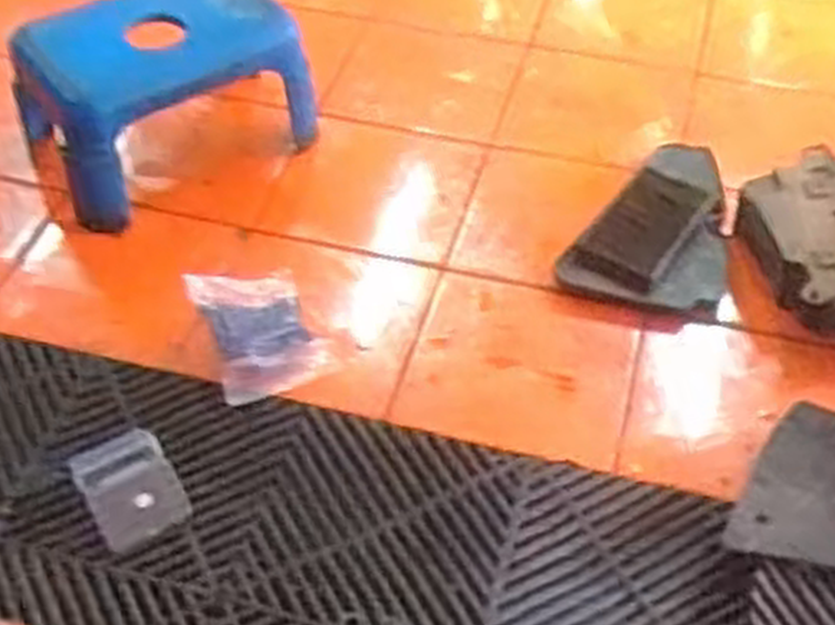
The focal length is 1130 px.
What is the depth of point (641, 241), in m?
1.11
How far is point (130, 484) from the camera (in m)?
0.90
